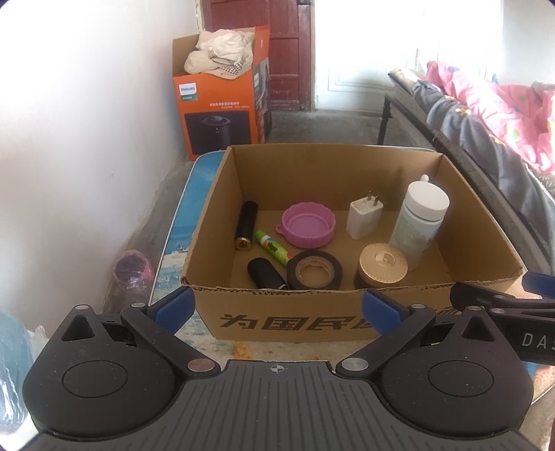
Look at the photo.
Q: Identify whichever of the point at (280, 136) and the point at (449, 134) lies farther from the camera.
A: My answer is the point at (280, 136).
Q: Identify whichever of the point at (302, 281) and the point at (254, 17) lies farther from the camera.
A: My answer is the point at (254, 17).
Q: Identify whichever of the point at (207, 132) and the point at (137, 107) lies farther from the camera.
A: My answer is the point at (207, 132).
Q: Tell me how far into the scene the point at (375, 71) sits, measured from the camera.
A: I'd estimate 1.62 m.
Q: How far is the point at (302, 281) to the point at (375, 71)?
A: Around 1.95 m, point to point.
Q: How far does the point at (254, 17) sit from the point at (280, 136)?
A: About 0.94 m, straight-line.
